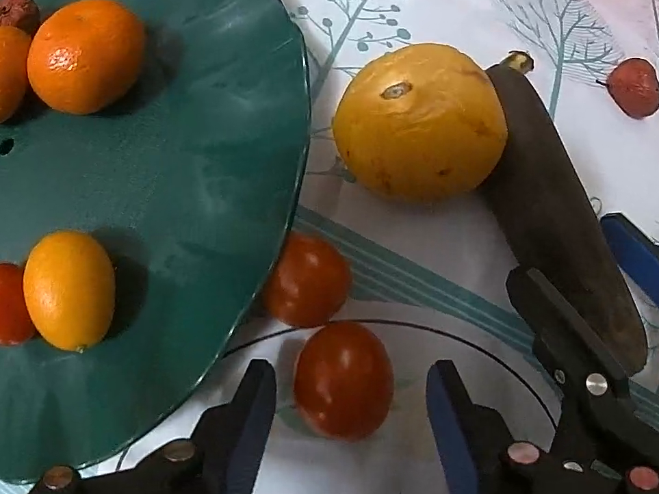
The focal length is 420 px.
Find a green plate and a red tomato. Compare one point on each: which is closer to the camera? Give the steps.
Green plate: pixel (185, 177), depth ≈ 13.5 cm
Red tomato: pixel (341, 371), depth ≈ 11.5 cm
Depths: 11.5 < 13.5
Closer: red tomato
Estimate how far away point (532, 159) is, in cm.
13.4
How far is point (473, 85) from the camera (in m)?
0.110
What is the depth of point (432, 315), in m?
0.149
